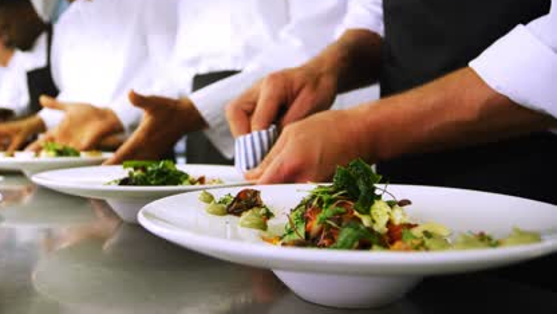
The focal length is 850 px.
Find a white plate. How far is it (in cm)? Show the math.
Pixel: (129, 193)
Opposite edges: (35, 183), (249, 183)
Size in pixels = 249 - 35 = 214 px
True size ~ 27.0 cm
Depth = focal length * true size / size in pixels = 850 * 27.0 / 214 = 107.2 cm
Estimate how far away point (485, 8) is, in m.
1.169
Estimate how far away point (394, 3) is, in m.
1.252
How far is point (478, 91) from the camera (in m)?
1.042
